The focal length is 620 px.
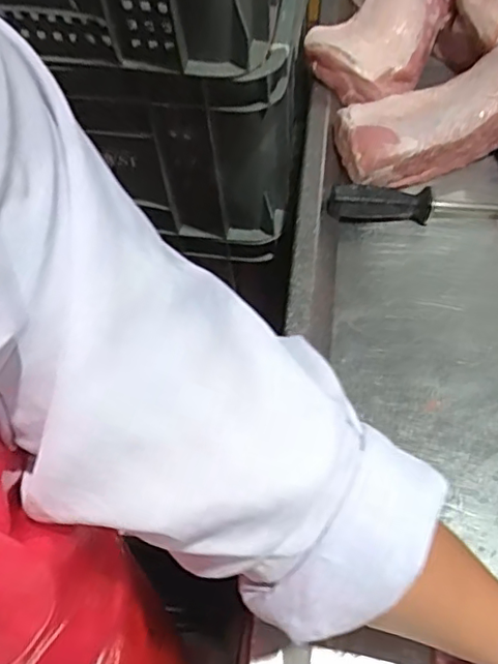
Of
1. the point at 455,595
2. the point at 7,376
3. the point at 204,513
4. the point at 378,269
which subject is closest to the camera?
the point at 7,376

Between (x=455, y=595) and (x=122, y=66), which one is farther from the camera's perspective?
(x=122, y=66)

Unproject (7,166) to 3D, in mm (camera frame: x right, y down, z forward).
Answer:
(-78, -54, 210)

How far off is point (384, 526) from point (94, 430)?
0.158 meters

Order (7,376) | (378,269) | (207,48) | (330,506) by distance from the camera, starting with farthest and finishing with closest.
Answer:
(378,269) > (207,48) > (330,506) > (7,376)

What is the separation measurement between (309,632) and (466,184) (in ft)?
2.002

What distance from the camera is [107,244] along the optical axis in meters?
0.235

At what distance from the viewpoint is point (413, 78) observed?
0.827 metres

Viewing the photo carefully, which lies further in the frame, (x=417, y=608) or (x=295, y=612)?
(x=417, y=608)

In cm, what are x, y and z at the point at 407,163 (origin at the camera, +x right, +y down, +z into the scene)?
(19.0, -20.0, 73.7)

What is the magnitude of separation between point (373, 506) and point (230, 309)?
0.405ft

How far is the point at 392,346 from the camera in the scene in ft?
2.129

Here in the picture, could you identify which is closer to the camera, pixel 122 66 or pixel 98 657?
pixel 98 657

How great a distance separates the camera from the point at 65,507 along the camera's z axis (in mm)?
251

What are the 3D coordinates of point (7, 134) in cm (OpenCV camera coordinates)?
(-7.7, -6.3, 20.7)

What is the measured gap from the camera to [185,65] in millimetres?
618

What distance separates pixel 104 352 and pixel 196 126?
0.518m

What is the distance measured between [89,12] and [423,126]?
0.389 metres

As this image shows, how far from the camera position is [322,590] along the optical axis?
0.311m

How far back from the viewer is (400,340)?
65.3 cm

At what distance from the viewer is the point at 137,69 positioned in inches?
24.96

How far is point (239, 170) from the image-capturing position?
0.737 meters

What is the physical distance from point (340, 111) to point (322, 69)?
76 mm
